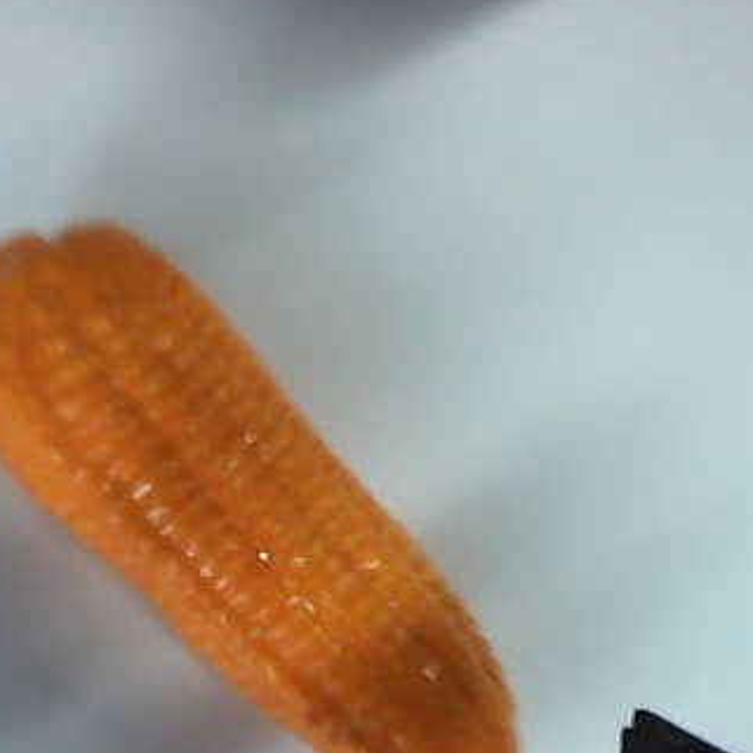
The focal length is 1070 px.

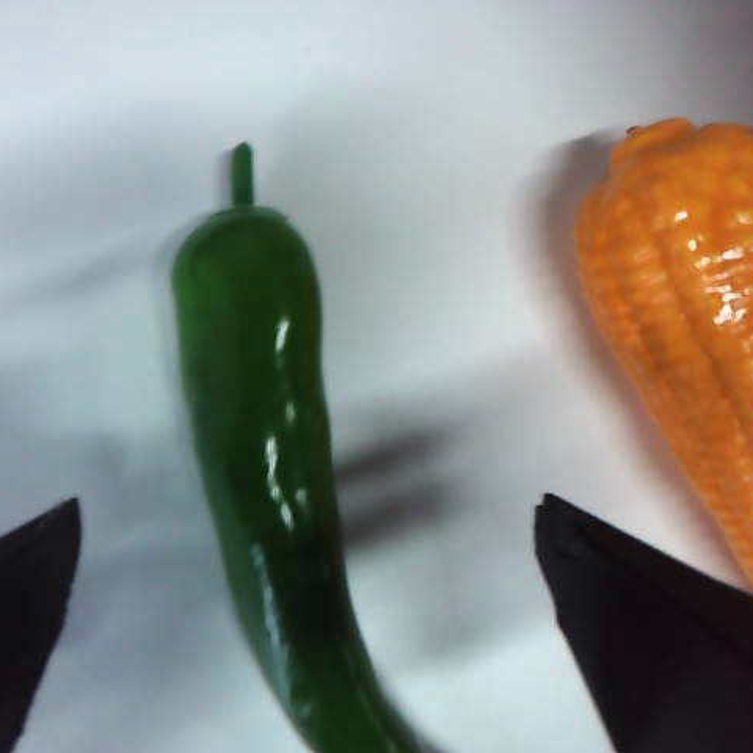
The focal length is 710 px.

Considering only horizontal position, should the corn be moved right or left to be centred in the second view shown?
Left.
